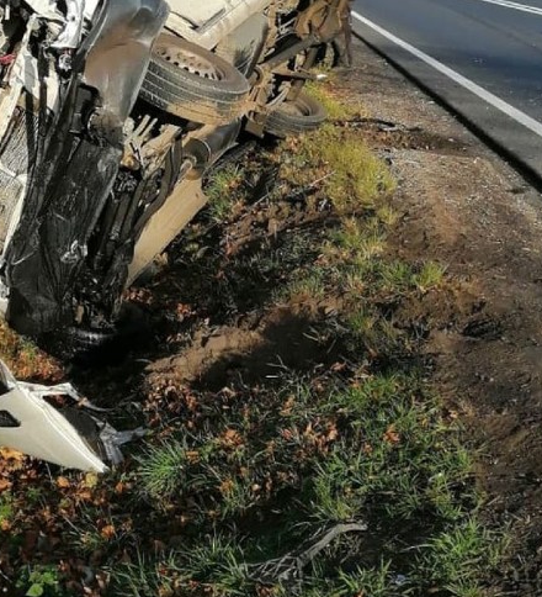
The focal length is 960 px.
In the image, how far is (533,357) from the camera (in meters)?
4.14

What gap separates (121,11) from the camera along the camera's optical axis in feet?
14.1

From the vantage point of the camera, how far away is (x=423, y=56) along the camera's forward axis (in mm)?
13161

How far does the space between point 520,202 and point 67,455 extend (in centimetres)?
346

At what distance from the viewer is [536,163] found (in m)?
7.17

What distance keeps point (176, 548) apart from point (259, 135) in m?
3.18

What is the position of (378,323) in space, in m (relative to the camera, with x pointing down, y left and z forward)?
(0.12, -0.52, 4.60)

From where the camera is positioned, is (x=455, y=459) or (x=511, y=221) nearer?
(x=455, y=459)

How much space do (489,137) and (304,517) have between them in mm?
5386

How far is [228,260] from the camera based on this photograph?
6261 millimetres

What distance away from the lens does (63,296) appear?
4960mm

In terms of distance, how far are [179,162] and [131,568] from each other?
2168mm

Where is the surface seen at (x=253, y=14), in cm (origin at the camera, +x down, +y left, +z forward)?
(-163, 10, 537)

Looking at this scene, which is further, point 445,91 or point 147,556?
point 445,91

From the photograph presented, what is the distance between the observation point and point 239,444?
4.12 m

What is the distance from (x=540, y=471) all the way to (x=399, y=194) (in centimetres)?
337

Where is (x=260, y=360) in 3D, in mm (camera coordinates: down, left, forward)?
(307, 51, 4868)

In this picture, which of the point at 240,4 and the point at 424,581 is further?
the point at 240,4

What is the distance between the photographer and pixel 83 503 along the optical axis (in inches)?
180

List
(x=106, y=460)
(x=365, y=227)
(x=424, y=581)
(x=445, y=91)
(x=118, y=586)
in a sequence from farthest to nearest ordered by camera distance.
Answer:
(x=445, y=91) → (x=365, y=227) → (x=106, y=460) → (x=118, y=586) → (x=424, y=581)

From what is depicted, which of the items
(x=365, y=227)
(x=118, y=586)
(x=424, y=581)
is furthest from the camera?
(x=365, y=227)

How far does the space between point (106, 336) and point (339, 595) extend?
9.03 ft

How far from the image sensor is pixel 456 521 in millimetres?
3178
